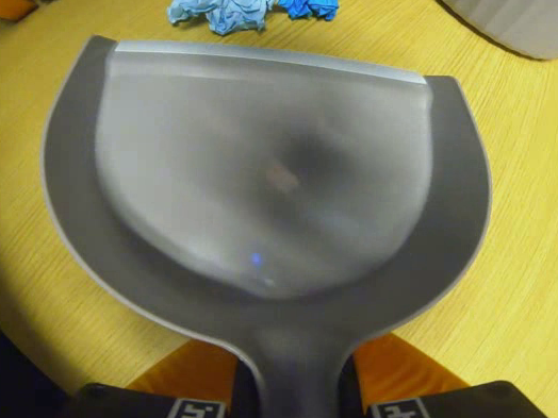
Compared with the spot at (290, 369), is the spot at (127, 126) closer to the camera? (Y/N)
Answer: N
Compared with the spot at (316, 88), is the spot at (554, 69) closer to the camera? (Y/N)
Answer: N
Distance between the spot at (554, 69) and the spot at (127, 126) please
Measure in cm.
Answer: about 38.1 centimetres
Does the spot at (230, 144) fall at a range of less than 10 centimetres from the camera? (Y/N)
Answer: N
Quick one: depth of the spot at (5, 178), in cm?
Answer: about 18.3 centimetres
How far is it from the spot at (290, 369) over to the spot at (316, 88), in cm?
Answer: about 15.7 centimetres
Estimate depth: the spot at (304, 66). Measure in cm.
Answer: about 17.1 centimetres
